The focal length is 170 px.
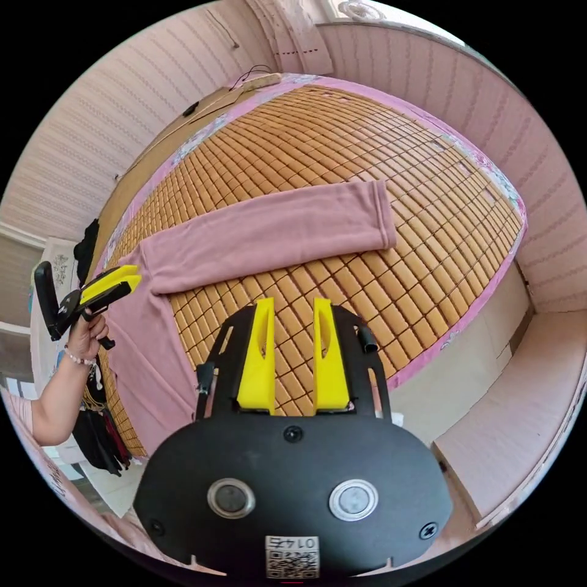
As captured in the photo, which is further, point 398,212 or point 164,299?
point 164,299

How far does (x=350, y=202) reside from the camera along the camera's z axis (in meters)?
0.241

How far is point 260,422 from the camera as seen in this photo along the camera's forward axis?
1.84 inches

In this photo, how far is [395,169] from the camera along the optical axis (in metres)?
0.231

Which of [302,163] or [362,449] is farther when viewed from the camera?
[302,163]

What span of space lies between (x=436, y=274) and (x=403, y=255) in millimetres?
59

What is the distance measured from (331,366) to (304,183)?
0.314 metres

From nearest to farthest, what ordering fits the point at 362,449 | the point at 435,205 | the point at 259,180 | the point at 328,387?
the point at 362,449, the point at 328,387, the point at 435,205, the point at 259,180

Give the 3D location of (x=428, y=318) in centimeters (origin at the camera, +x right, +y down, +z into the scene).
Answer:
(18.8, 2.6, 19.8)

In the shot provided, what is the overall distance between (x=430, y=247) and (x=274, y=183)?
29.8 centimetres

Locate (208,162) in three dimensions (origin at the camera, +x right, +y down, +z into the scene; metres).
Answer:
(-0.255, -0.404, 0.370)

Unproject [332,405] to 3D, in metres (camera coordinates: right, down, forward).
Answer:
(0.014, 0.040, 0.057)

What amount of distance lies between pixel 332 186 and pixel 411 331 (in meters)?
0.255

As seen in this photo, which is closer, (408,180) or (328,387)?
(328,387)

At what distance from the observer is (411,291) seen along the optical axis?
0.209 meters

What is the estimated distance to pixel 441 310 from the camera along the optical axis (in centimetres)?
19.3

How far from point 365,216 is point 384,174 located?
4.37 inches

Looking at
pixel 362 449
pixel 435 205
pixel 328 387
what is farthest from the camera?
pixel 435 205

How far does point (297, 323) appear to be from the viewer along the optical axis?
0.816ft

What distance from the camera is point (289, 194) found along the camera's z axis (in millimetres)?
267

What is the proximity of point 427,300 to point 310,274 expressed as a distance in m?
0.177

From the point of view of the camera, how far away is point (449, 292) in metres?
0.191

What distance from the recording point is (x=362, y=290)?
0.751 ft
